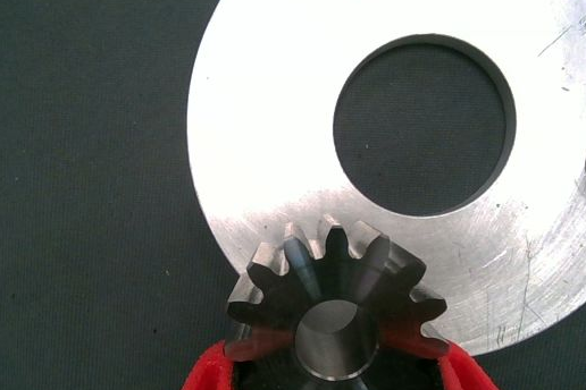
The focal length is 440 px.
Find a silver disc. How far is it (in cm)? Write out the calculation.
Position in the image: (253, 137)
Edges: (190, 160), (584, 160)
Span in the image = 584 - 190 = 394 px
Real span ≈ 11.7 cm
Depth = focal length × real span / span in the image = 440 × 11.7 / 394 = 13.1 cm
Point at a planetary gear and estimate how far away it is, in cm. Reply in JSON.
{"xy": [335, 340], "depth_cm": 9.0}
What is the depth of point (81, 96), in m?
0.141
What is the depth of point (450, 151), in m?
0.133
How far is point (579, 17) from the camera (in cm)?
12.2
